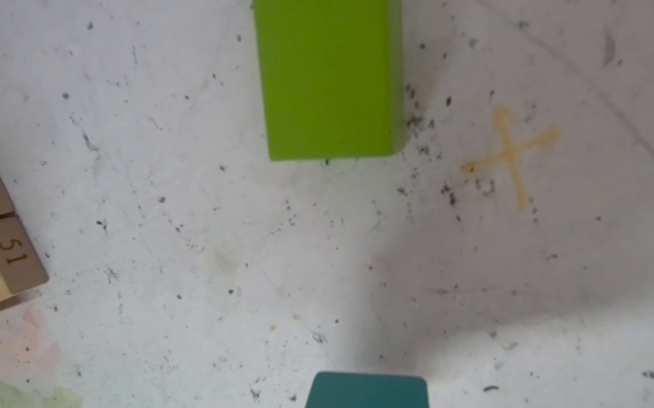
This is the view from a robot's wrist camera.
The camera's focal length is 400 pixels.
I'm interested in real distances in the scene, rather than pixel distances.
need distance the point at <359, 324> to the point at <58, 61>
Answer: Approximately 4.9 in
how far is it the point at <529, 313> to the point at <391, 391>
Answer: Approximately 1.9 in
Looking at this photo, what's the depth of the point at <391, 391>?
Answer: Approximately 3.7 in
please estimate depth for the point at <375, 20>
Answer: Approximately 3.3 in
What's the distance from my viewpoint to the point at <17, 188>?
Answer: Approximately 6.1 in
i need the depth for the point at <359, 324>
Answer: Approximately 5.0 in
